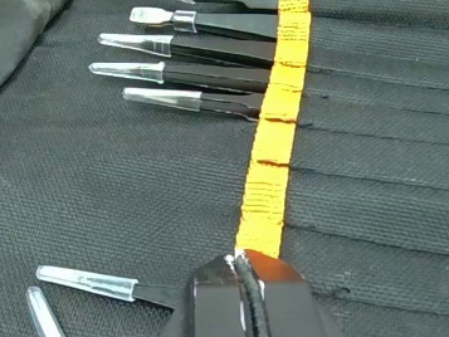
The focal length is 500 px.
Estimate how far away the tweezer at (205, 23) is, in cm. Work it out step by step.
Real size ≈ 5.0 cm
Opposite edges: (129, 19), (276, 27)
Size in the image = √((276 − 129)² + (27 − 19)²) = 147 px
Depth = focal length × real size / size in the image = 500 × 5.0 / 147 = 17.0 cm
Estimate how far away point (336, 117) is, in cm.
13.9
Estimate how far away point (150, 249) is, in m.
0.12
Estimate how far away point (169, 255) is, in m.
0.12
